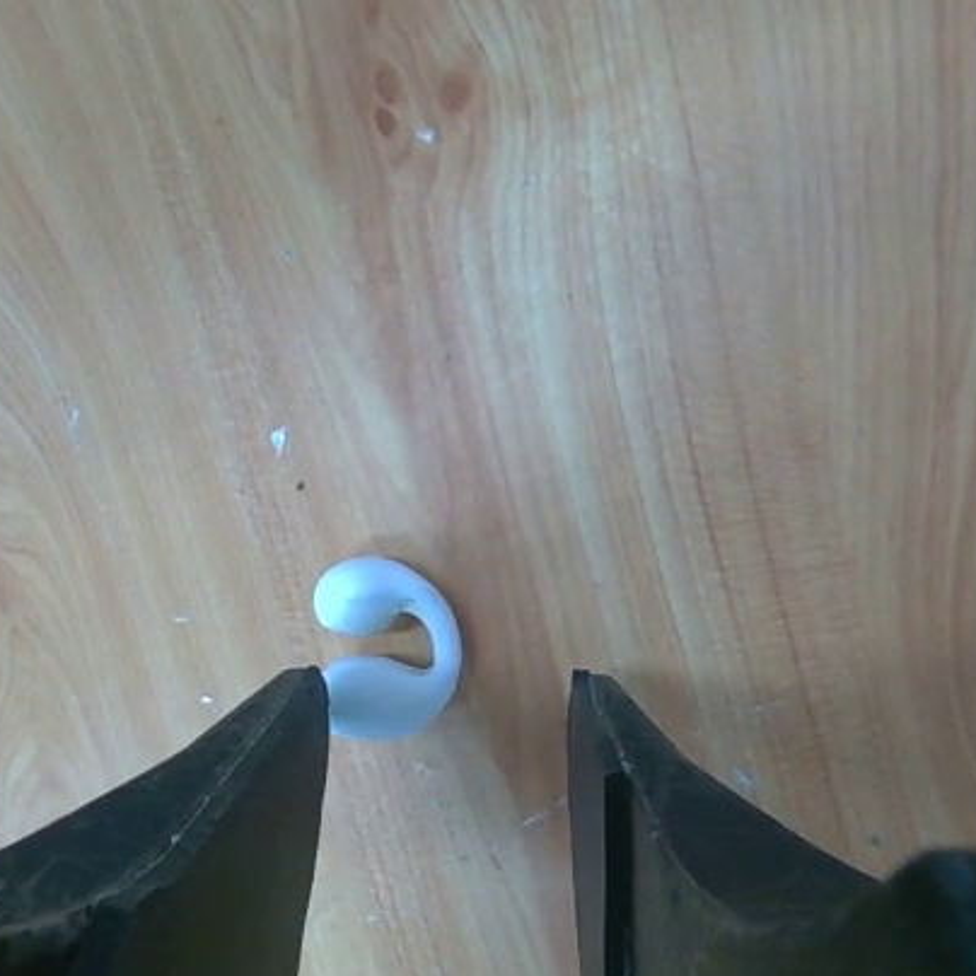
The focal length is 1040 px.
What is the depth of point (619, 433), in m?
0.150
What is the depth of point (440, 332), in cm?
15.6
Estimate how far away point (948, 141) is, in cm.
13.1
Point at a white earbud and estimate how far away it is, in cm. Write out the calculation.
Position in the image: (390, 694)
Endpoints: (377, 556), (403, 736)
Apparent span = √((403 - 377)² + (736 - 556)²) = 182 px
Real span ≈ 2.8 cm
Depth = focal length · real span / apparent span = 1040 · 2.8 / 182 = 16.0 cm
